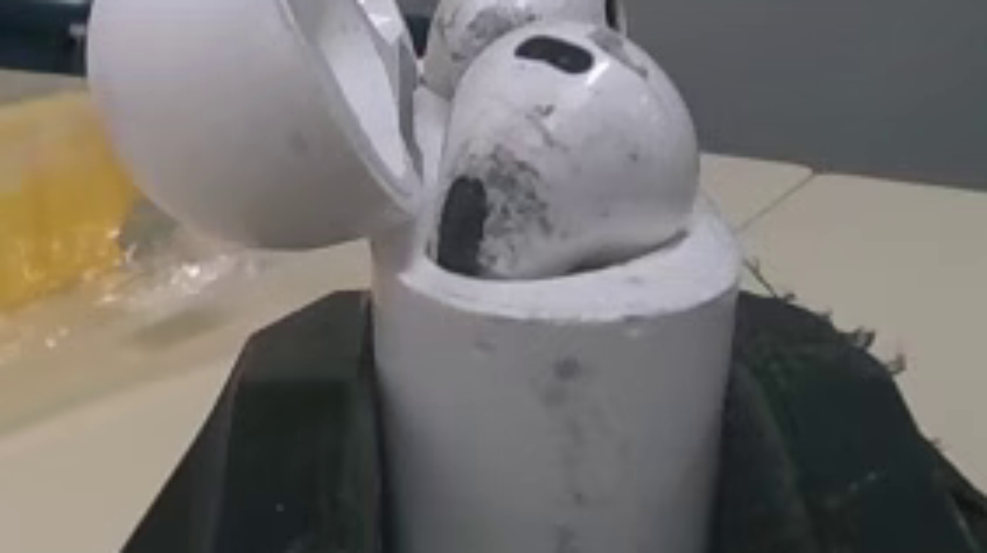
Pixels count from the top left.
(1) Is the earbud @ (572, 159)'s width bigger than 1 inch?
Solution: nope
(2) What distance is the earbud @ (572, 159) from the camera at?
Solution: 2.8 inches
